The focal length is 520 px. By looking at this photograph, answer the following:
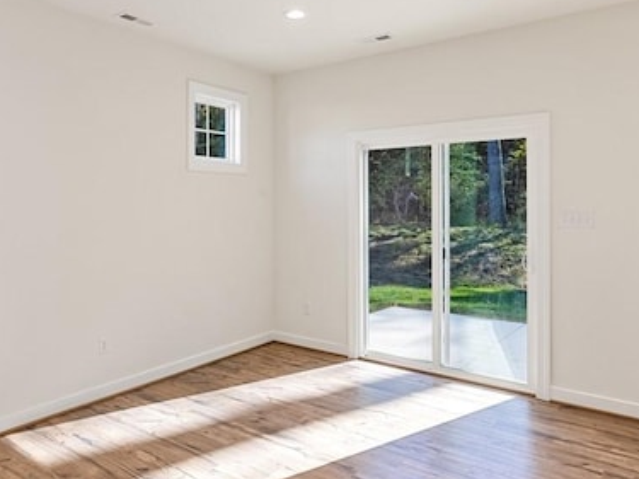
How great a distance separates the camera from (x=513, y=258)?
4221 millimetres

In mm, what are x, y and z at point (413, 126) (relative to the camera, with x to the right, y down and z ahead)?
(798, -980, 4566)

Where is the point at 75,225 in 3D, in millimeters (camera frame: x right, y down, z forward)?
(-1740, -98, 3531)

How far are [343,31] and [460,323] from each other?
8.45 feet

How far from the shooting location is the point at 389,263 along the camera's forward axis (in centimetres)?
488

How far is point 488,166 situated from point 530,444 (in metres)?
2.08

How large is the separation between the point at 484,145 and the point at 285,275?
7.60 feet

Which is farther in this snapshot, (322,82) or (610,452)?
(322,82)

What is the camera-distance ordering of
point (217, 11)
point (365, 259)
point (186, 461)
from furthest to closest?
1. point (365, 259)
2. point (217, 11)
3. point (186, 461)

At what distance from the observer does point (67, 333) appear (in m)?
3.50

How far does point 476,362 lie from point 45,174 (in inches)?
143

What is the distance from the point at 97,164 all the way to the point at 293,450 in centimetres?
240

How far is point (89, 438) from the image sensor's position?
10.2 ft

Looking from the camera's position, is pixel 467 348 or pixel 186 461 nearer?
pixel 186 461

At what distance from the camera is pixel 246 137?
506cm

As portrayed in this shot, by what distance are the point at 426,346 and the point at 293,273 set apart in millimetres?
1500

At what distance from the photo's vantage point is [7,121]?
309 centimetres

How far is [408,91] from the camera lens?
457cm

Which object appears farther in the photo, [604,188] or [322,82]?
[322,82]

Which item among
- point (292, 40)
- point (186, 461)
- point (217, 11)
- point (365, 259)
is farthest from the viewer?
point (365, 259)

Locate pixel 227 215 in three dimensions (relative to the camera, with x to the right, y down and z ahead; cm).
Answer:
(-89, -23, 487)

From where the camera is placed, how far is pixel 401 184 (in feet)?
15.6

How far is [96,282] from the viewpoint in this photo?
369 cm
